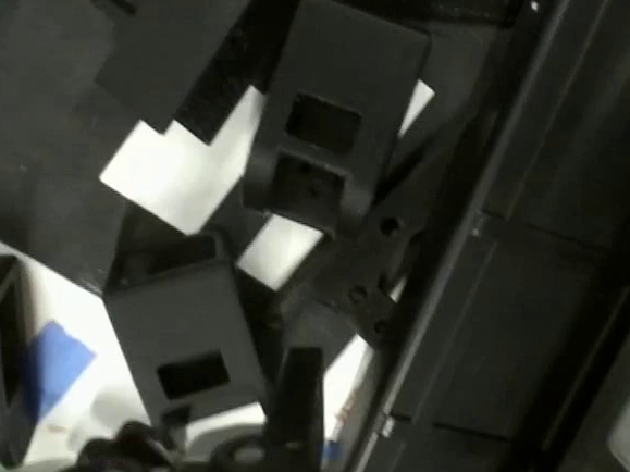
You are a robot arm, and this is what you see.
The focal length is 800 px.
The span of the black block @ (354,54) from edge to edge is 1.8 inches.
